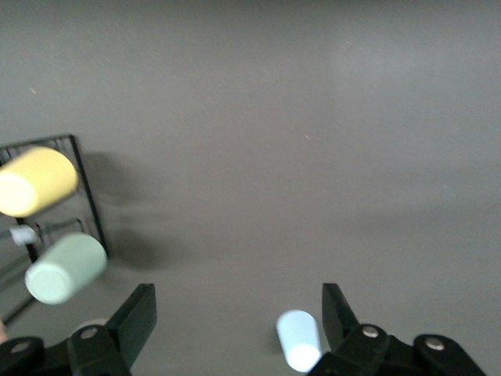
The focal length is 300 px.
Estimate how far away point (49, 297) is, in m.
0.40
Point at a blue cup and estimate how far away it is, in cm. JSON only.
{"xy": [299, 341], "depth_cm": 52.3}
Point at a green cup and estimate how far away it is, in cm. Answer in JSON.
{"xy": [65, 269], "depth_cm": 40.4}
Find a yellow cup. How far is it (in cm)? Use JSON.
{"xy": [35, 182], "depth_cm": 36.9}
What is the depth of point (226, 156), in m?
0.51
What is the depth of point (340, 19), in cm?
46.3
